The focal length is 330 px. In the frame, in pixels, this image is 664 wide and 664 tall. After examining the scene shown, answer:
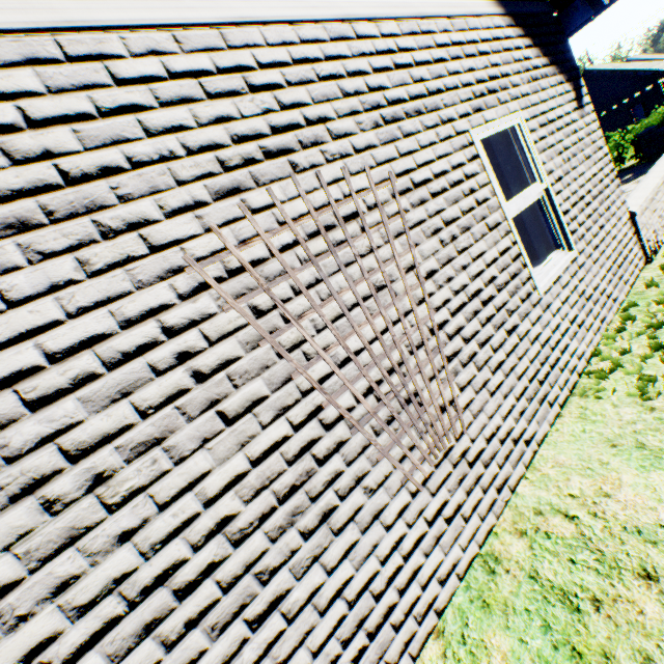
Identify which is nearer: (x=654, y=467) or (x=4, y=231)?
(x=4, y=231)

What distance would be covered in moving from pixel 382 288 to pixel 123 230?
1.39 metres

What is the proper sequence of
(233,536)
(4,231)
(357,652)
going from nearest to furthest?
(4,231), (233,536), (357,652)

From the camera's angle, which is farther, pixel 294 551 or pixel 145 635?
pixel 294 551

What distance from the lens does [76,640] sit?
3.79ft

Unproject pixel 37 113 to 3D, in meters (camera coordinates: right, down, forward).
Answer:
(-1.14, -0.85, 1.29)

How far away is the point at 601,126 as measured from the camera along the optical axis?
114 feet

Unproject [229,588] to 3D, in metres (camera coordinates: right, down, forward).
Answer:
(-0.44, 1.10, 1.43)

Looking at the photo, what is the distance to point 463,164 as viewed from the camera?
2.73 m

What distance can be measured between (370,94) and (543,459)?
305 centimetres

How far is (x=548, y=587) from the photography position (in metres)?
1.85

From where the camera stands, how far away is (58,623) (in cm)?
114

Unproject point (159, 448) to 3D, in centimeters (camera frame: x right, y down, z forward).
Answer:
(-71, 48, 136)

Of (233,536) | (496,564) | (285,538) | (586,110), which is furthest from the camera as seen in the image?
(586,110)

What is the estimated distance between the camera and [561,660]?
1.55 meters

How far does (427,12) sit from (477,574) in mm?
4224

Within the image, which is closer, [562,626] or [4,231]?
[4,231]

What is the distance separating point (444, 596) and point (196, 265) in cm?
239

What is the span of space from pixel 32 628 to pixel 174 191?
170cm

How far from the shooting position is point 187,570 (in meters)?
1.35

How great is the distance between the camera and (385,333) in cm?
206

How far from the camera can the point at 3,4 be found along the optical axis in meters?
1.27

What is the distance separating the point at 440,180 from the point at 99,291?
2363 millimetres
